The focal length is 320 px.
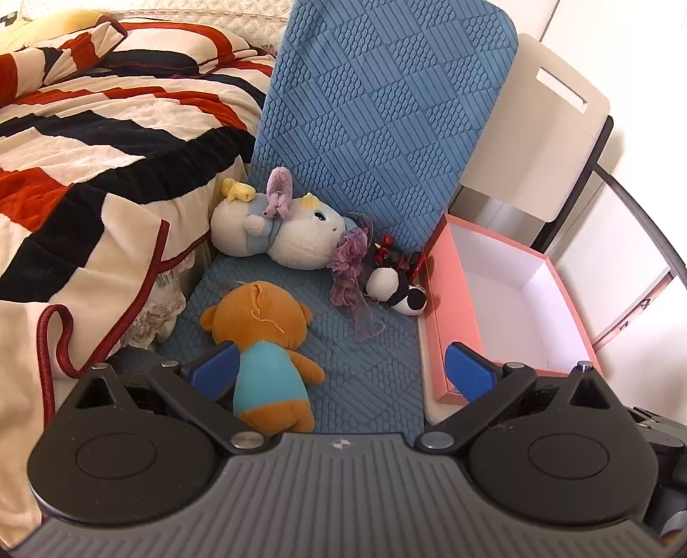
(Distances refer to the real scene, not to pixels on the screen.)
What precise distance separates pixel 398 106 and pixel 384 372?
41.5 cm

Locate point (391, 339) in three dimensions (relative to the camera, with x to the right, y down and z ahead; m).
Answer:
(0.076, 0.106, 0.512)

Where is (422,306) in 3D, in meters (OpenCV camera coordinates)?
(0.129, 0.054, 0.523)

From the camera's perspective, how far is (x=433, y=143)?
49.8 centimetres

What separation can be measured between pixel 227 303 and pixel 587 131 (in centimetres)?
77.3

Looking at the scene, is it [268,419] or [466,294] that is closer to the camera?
[268,419]

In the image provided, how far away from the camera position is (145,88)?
0.509 metres

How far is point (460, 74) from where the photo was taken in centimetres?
41.8

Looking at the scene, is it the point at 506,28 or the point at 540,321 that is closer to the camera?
the point at 506,28

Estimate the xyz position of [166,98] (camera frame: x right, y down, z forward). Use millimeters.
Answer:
(-347, -341, 489)

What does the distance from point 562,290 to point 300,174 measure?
1.930 feet

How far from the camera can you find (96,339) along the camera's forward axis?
8.57 inches

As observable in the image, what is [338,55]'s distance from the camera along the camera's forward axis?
0.420 metres

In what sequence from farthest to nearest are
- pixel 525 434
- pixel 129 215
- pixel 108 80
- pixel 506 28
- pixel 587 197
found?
pixel 587 197, pixel 108 80, pixel 506 28, pixel 129 215, pixel 525 434

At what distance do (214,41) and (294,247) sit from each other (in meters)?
0.735

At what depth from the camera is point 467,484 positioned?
0.047 metres

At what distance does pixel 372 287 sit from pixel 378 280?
0.017 metres

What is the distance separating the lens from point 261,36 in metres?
0.910

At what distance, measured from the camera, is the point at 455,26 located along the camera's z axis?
0.369m

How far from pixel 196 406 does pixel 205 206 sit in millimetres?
450

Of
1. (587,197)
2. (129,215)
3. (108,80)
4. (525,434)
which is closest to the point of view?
(525,434)

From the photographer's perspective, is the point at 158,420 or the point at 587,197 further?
the point at 587,197

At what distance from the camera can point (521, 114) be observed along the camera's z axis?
49.6 cm
